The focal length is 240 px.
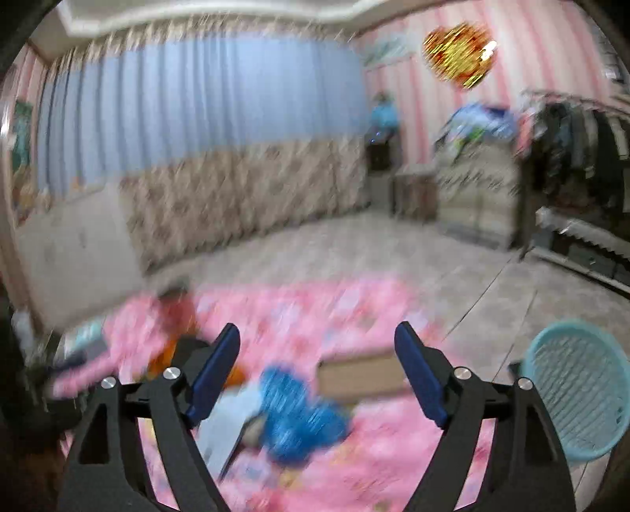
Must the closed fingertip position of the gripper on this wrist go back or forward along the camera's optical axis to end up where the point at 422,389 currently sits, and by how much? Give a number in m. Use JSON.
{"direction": "back", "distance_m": 0.051}

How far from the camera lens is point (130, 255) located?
141.9 cm

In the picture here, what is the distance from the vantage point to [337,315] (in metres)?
0.361

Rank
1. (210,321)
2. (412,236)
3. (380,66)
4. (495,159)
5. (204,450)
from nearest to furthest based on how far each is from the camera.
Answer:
(204,450) < (210,321) < (495,159) < (412,236) < (380,66)

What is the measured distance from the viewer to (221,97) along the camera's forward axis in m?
1.830

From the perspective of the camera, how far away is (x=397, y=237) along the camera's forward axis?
201.5 cm

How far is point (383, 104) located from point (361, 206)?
55.33 inches

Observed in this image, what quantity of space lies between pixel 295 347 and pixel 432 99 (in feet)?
9.610

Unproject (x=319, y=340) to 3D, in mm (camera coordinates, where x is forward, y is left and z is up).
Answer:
(314, -3, -110)

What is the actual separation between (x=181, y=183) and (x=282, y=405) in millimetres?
2309

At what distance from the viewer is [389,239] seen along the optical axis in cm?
199.0

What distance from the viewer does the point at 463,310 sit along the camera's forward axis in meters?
1.018

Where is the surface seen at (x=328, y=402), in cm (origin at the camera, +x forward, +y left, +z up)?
(22.1, -1.2, -14.9)

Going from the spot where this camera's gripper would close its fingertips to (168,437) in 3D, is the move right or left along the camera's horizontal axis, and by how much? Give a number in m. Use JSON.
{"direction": "left", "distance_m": 0.041}

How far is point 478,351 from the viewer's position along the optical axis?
76.7cm

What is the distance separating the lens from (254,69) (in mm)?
1870

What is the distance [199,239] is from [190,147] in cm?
91.7

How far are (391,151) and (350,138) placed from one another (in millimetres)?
540

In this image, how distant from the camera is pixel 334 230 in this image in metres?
2.331

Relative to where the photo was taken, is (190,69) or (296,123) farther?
(296,123)

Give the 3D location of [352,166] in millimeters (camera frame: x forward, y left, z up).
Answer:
(2903, -459, 1175)

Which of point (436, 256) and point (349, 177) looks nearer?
point (436, 256)

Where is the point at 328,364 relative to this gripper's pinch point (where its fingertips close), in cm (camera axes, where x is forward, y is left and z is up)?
(14.3, -1.4, -9.0)

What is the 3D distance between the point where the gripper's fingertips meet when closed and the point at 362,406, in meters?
0.148

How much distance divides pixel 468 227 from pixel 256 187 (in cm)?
210.8

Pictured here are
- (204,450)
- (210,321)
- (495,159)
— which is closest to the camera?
(204,450)
